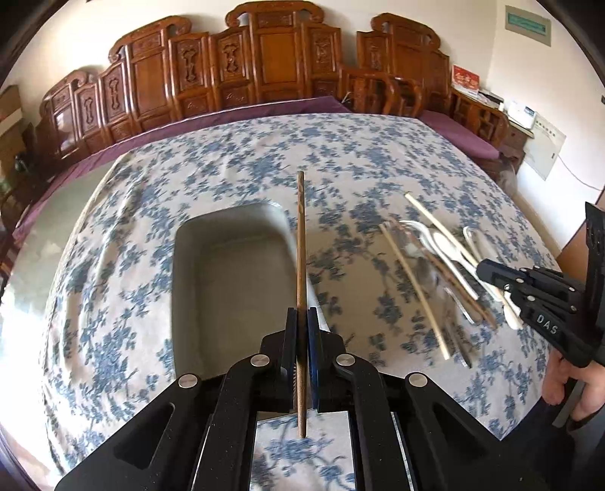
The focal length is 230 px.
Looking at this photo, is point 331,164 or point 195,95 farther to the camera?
point 195,95

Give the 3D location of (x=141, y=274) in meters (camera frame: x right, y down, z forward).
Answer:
(-0.212, 0.022, 0.253)

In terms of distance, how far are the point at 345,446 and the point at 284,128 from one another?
60.8 cm

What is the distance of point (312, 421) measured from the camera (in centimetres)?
16.4

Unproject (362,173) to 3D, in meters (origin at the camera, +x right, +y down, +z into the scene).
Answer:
(0.108, -0.149, 0.384)

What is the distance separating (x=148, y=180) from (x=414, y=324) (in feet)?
1.723

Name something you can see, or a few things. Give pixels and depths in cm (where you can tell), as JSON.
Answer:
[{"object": "dark brown chopstick", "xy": [301, 246]}, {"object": "empty grey rectangular tray", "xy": [235, 272], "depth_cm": 25.6}]

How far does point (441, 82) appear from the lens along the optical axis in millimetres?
1009

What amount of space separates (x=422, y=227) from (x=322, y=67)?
1189 mm

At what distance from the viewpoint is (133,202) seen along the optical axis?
0.344m

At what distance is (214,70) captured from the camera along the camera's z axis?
84.2 centimetres

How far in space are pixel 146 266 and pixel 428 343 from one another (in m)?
0.354

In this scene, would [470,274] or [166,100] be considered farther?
[166,100]

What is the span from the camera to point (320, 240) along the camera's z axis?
0.288 metres

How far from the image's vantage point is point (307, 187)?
0.355m

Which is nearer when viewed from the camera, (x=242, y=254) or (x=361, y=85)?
(x=242, y=254)

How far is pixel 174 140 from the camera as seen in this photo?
50.7cm

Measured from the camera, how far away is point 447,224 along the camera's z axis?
0.313m
